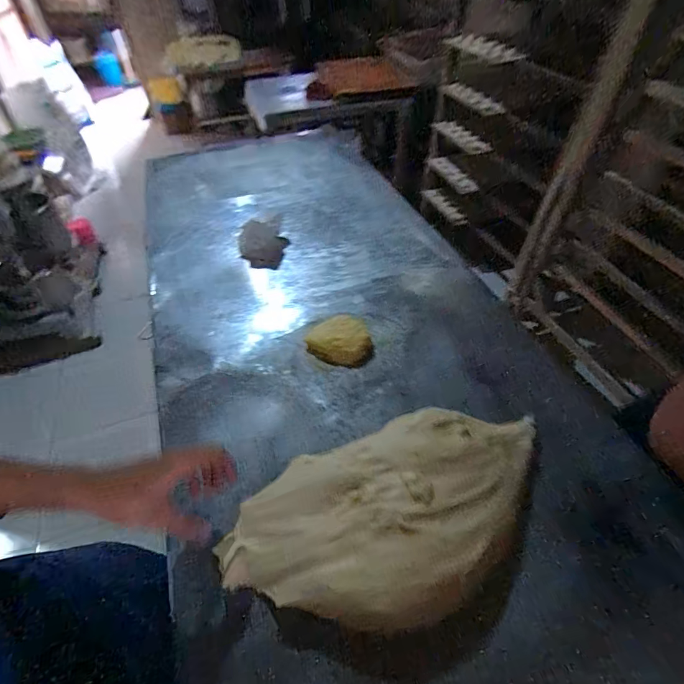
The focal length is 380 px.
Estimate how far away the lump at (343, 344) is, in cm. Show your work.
Endpoints: (304, 341), (372, 341)
Physical size ≈ 11.8 cm
Apparent size = 372 - 304 = 68 px
Distance = focal length · physical size / apparent size = 380 · 11.8 / 68 = 65.9 cm
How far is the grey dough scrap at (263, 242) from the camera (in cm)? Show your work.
Endpoints: (273, 216), (273, 270)
Physical size ≈ 12.1 cm
Apparent size = 270 - 216 = 54 px
Distance = focal length · physical size / apparent size = 380 · 12.1 / 54 = 85.1 cm
